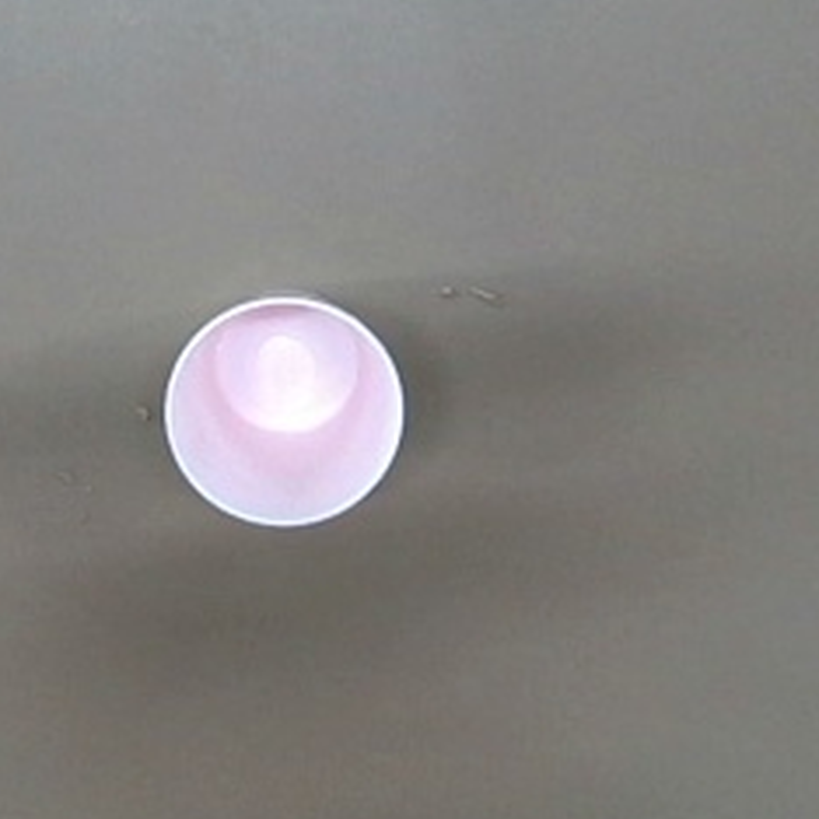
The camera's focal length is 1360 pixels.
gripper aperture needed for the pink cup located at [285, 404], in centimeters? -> About 8.6 centimeters, judging by the image.
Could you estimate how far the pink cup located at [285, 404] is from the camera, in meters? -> I'd estimate 0.520 meters.
